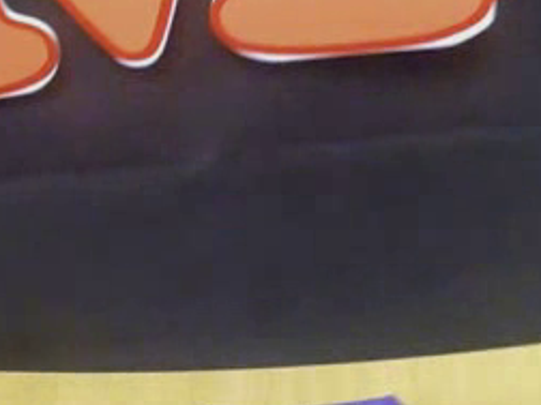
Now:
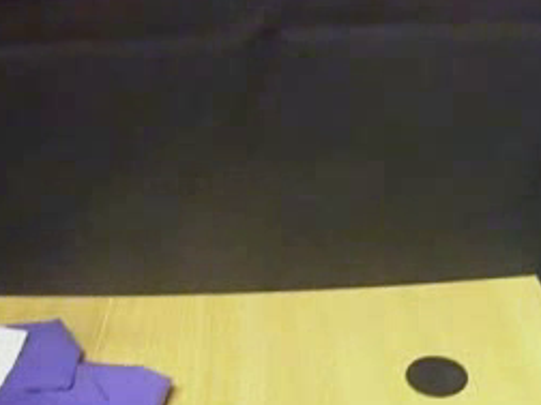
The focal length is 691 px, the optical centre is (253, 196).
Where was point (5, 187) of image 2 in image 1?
[358, 273]
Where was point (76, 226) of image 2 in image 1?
[428, 303]
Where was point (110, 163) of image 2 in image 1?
[489, 243]
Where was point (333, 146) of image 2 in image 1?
out of view
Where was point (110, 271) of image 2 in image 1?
[449, 339]
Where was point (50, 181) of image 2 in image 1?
[416, 264]
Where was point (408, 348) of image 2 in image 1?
out of view
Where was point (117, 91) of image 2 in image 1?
[522, 173]
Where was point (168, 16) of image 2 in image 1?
out of view
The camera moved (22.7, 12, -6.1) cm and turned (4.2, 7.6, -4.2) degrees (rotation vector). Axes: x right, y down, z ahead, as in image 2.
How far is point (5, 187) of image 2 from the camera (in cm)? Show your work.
Match in image 1: (358, 273)
Lens distortion: too large to triangulate
Depth ≈ 59.2 cm
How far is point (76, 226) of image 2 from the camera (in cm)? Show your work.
Match in image 1: (428, 303)
Lens distortion: too large to triangulate
Depth ≈ 62.6 cm
